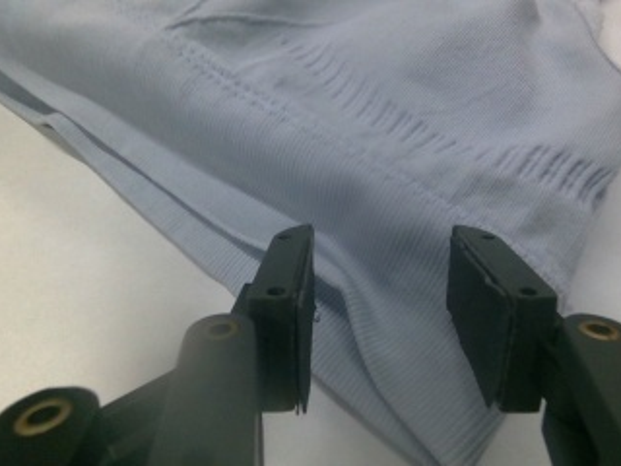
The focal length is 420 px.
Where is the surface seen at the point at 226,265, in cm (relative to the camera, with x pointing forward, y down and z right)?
(12.9, 1.0, -2.5)

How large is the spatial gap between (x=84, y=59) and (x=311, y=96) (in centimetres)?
10.1

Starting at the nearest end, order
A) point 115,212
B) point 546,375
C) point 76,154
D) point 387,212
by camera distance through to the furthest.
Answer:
point 546,375, point 387,212, point 115,212, point 76,154

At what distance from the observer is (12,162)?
0.18m

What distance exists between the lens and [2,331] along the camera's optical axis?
0.14 metres

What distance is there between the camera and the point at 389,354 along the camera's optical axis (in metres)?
0.10

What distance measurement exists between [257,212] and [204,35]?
0.09m

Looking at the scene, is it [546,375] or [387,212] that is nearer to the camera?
[546,375]

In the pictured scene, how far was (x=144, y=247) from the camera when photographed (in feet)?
0.49

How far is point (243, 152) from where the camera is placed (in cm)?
13.7

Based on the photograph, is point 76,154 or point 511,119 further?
point 76,154

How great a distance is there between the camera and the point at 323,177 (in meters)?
0.12

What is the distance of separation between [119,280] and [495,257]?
4.69 inches

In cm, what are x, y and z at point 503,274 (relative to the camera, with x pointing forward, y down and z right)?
(7.4, 0.8, 3.5)

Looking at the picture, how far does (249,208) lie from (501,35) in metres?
0.11

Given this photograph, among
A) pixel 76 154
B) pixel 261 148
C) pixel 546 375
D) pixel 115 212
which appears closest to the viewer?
pixel 546 375

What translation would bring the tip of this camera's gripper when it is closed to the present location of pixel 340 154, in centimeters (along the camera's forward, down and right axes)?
(0.7, -3.1, -0.9)

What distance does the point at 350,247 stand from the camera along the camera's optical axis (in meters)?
0.12

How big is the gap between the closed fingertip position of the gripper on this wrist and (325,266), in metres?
0.01

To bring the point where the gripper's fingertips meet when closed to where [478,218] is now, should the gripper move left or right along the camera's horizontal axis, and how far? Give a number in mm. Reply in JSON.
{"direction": "right", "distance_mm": 23}

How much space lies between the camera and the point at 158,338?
0.432 feet

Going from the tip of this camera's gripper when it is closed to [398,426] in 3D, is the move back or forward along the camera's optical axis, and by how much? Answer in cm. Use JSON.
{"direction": "back", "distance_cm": 2.1}

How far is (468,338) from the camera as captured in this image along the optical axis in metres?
0.08

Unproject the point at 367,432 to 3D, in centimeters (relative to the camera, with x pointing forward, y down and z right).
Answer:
(9.3, 4.4, 1.3)

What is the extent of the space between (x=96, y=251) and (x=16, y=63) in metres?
0.12

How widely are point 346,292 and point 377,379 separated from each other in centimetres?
2.3

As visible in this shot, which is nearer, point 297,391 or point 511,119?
point 297,391
